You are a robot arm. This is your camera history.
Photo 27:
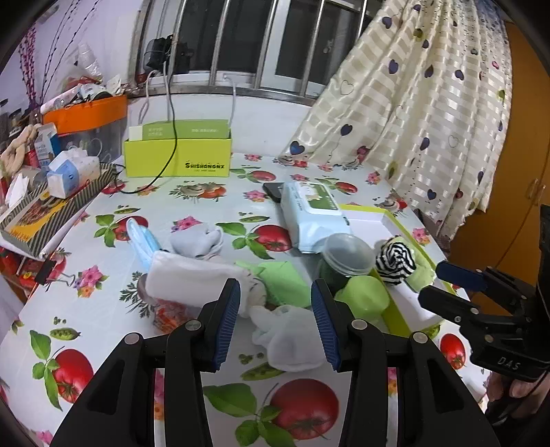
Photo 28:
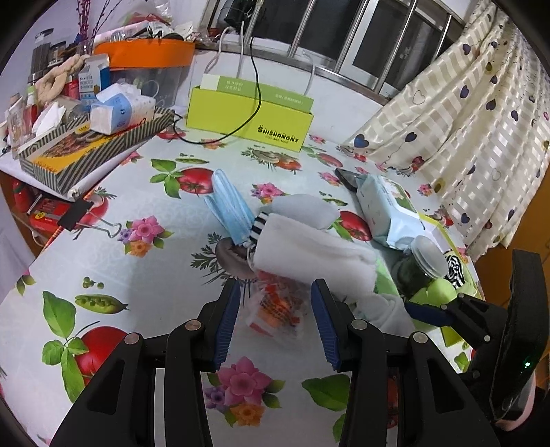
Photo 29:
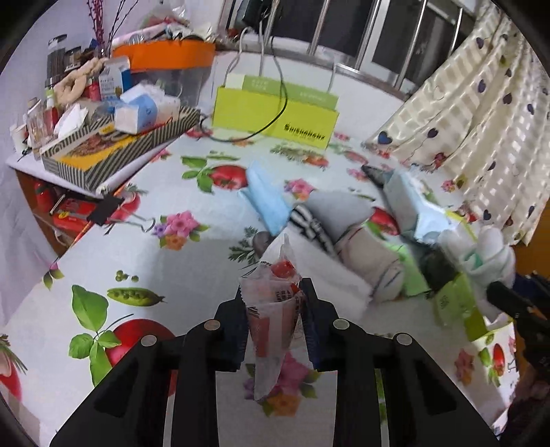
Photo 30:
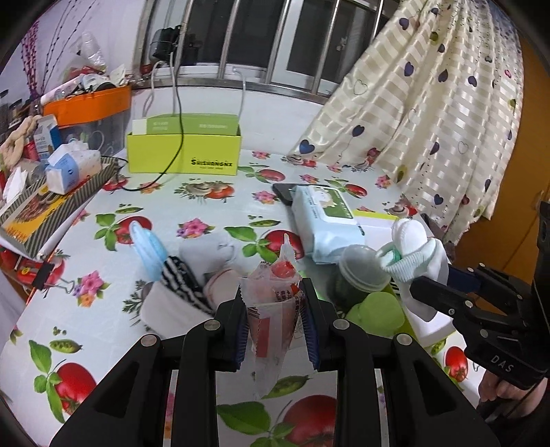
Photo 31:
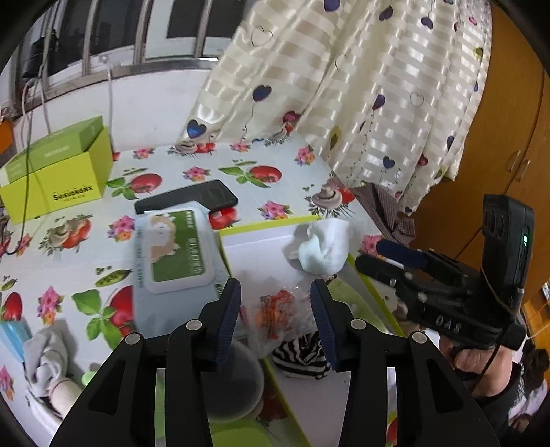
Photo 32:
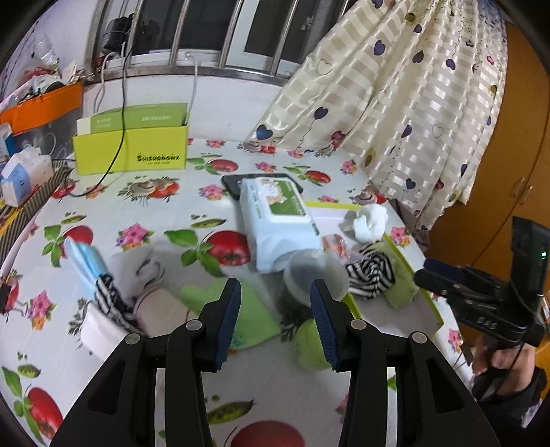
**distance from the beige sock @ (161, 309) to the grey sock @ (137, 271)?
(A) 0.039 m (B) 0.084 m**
A

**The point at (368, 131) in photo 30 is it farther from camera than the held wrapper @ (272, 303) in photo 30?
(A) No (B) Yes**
B

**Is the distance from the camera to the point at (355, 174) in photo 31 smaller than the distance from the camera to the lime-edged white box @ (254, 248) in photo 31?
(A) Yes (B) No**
B

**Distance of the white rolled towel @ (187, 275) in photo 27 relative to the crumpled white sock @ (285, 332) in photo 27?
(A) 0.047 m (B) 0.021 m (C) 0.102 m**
C

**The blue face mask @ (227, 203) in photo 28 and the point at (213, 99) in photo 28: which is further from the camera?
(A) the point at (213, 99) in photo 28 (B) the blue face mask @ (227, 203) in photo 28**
A

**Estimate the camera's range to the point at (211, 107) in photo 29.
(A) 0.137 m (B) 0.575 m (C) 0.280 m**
B

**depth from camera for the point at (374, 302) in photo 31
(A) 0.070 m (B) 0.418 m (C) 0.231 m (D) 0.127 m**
C

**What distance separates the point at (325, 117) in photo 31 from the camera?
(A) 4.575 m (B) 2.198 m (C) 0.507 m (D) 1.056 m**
C

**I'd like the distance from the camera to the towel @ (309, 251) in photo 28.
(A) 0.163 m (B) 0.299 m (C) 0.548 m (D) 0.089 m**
A

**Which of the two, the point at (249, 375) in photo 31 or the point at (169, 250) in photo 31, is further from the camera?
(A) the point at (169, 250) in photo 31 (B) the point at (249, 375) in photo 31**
A

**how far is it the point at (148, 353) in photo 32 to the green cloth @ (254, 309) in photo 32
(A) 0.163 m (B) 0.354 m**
A

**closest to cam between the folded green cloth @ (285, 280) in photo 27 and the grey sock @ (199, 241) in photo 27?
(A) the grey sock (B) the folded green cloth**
A

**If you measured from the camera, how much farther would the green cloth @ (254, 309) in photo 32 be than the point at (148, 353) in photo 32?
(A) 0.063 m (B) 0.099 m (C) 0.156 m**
C

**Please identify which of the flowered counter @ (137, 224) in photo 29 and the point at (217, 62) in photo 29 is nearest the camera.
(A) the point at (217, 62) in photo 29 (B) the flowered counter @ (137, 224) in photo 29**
B

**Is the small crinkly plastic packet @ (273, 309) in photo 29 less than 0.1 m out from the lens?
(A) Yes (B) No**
A

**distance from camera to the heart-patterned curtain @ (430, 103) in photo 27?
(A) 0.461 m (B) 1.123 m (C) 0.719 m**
A

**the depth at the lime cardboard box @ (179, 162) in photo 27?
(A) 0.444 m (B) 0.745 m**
A

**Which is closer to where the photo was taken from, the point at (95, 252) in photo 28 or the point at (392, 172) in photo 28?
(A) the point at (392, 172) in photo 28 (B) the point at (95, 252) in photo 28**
B

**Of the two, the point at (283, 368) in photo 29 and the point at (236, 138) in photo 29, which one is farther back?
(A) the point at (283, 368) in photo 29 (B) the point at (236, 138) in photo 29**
B

